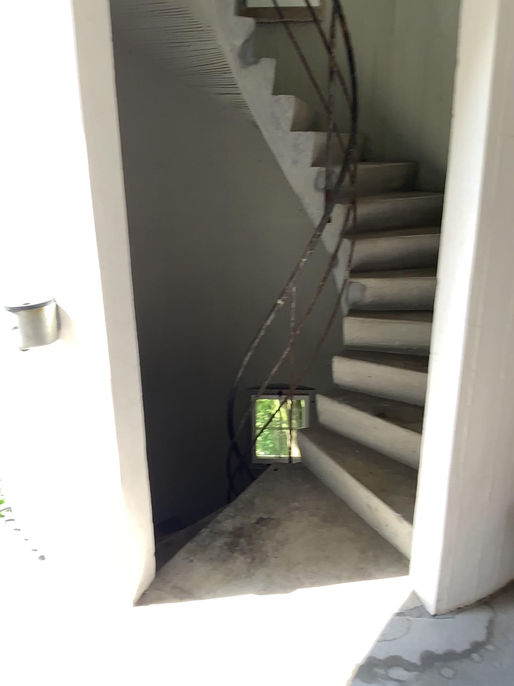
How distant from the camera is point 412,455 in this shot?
2.63 meters

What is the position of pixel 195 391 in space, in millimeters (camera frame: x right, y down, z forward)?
(-489, 451, 4613)

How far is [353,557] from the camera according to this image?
7.66ft

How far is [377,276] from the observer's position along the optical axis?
3.19 meters

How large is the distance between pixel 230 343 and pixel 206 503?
1415 mm

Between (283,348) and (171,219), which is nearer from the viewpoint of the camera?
(171,219)

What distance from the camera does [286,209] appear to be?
14.5ft

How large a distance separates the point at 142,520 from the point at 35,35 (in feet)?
5.19

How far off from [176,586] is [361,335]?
1563mm

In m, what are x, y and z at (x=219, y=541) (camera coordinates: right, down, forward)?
(-0.15, 0.87, 2.42)

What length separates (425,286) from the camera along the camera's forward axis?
10.2 feet

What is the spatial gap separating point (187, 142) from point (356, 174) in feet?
4.10

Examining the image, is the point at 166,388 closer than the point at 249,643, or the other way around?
the point at 249,643

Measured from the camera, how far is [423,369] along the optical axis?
9.35 feet

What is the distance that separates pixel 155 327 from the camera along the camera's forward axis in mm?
4277

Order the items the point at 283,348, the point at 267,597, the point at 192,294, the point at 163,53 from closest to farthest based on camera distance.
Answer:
the point at 267,597 < the point at 163,53 < the point at 192,294 < the point at 283,348

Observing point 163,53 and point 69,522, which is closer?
point 69,522

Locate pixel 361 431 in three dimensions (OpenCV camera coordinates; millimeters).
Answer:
(520, 473, 2814)

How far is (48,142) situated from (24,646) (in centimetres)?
162

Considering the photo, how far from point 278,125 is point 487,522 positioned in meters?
2.30

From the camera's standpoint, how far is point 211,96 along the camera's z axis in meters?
3.72

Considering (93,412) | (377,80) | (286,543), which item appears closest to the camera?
(93,412)

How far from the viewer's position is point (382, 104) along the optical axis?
3.93 meters
